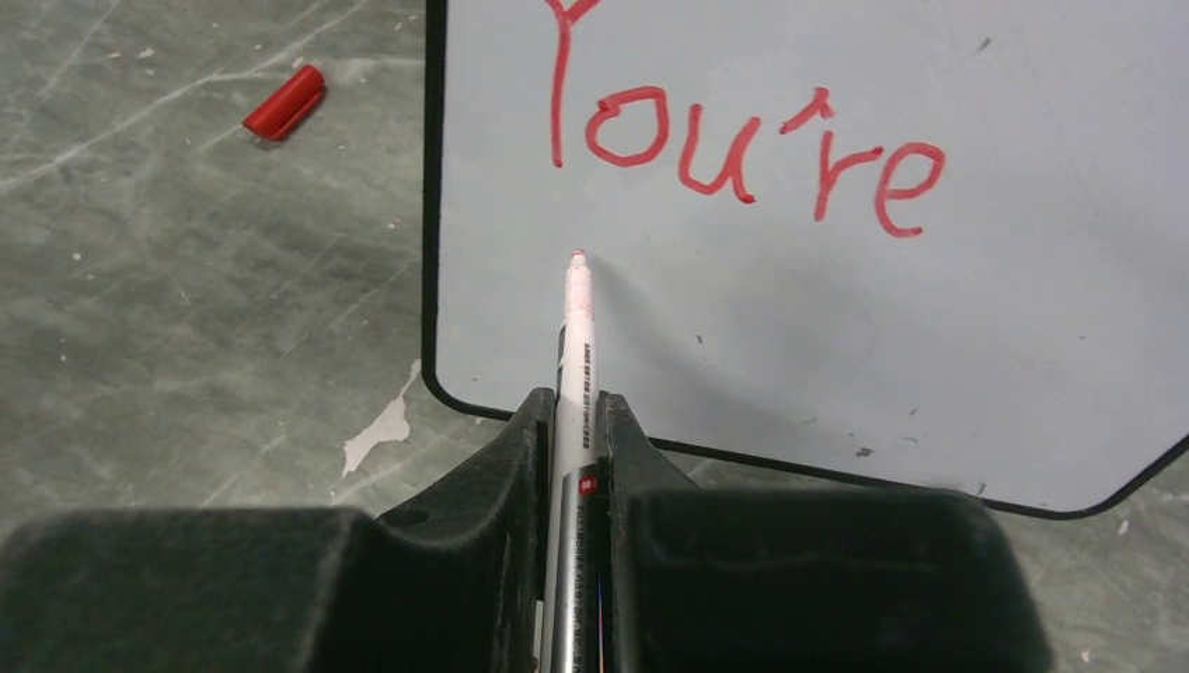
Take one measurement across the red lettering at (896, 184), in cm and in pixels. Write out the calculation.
Real size: about 1.4 cm
Opposite edges: (879, 179), (922, 193)
Apparent size = sqrt((922 - 879)^2 + (193 - 179)^2) = 45 px
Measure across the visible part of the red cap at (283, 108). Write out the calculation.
Real size: about 4.1 cm
Opposite edges: (258, 135), (319, 73)
Apparent size = sqrt((319 - 258)^2 + (135 - 73)^2) = 87 px
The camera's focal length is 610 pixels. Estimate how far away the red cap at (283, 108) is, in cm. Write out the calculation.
Distance = focal length * real size / apparent size = 610 * 4.1 / 87 = 28.7 cm
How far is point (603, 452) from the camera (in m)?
0.129
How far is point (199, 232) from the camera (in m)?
0.272
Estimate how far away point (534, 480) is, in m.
0.115
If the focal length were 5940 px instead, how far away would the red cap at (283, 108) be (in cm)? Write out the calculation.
Distance = focal length * real size / apparent size = 5940 * 4.1 / 87 = 279.9 cm
